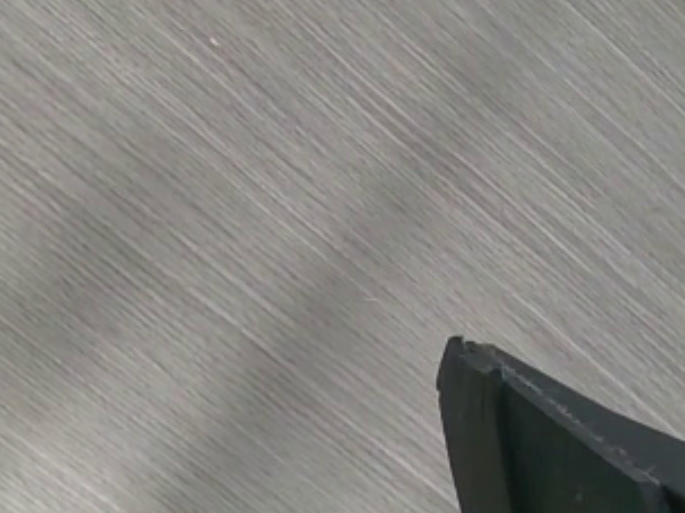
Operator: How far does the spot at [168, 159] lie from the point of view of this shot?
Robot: 348 mm.
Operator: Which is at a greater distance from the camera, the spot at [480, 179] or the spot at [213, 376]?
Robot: The spot at [480, 179].
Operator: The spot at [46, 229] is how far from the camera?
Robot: 327 mm.
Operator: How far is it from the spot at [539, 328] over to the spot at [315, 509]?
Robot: 129 mm.
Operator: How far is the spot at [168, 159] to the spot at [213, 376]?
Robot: 88 mm.
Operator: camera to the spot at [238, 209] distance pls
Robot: 357 mm.
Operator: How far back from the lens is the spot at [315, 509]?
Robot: 360 mm.
